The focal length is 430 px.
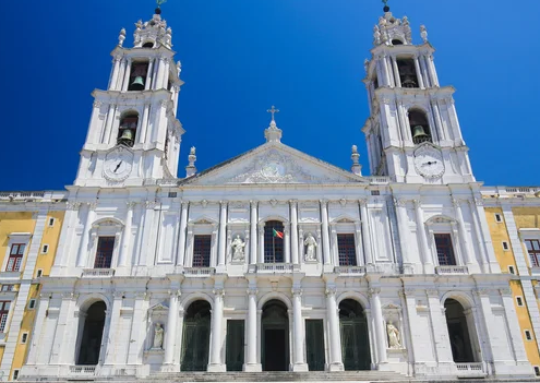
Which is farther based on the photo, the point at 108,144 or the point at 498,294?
the point at 108,144

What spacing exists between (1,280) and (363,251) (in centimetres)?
2059

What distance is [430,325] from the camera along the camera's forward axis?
74.0ft

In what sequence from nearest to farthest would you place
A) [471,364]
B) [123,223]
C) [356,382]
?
[356,382]
[471,364]
[123,223]

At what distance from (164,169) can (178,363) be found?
12791mm

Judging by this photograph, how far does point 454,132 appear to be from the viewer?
28.4 meters

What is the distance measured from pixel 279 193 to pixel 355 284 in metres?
7.03

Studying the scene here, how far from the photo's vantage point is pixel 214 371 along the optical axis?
70.2 feet

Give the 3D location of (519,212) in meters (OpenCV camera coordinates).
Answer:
(15.32, 1.27, 25.80)

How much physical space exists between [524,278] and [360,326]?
380 inches

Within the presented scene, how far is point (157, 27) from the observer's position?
1362 inches

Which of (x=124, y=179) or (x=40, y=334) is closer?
(x=40, y=334)

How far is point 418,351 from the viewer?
21977 millimetres

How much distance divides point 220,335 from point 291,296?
4.28 metres

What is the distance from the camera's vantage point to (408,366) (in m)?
21.7

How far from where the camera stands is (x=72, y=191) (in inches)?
1041

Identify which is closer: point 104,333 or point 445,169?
point 104,333

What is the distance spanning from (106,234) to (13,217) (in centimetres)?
592

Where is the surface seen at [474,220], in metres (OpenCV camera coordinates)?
(12.23, 1.77, 25.28)

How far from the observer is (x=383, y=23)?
34334mm

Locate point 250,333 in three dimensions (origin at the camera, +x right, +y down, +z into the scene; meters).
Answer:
(-1.02, 7.42, 22.35)

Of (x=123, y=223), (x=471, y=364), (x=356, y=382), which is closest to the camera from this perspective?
(x=356, y=382)

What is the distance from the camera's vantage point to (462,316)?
82.1ft
